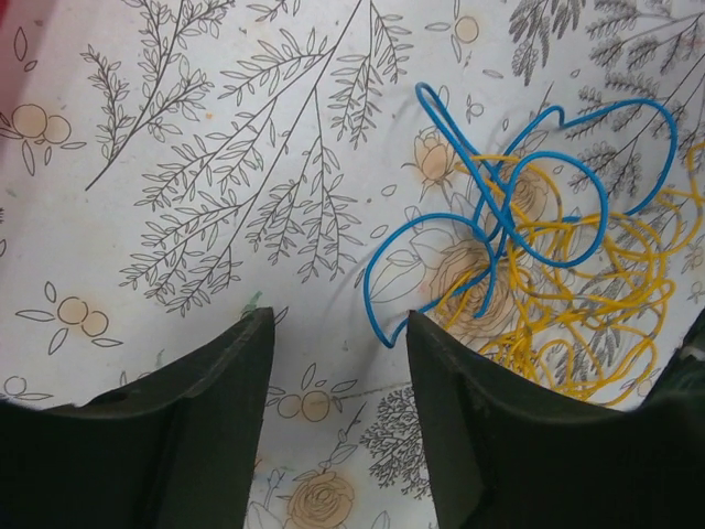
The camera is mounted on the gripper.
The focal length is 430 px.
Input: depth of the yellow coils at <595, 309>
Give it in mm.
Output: Around 188 mm.
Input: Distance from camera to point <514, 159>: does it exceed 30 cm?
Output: No.
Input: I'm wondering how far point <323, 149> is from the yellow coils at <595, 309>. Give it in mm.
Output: Around 136 mm.
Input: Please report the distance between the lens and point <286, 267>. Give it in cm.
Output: Around 15.6 cm.
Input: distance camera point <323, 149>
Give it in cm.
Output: Around 15.2 cm.
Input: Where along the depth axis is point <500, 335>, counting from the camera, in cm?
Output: Around 17.9 cm.
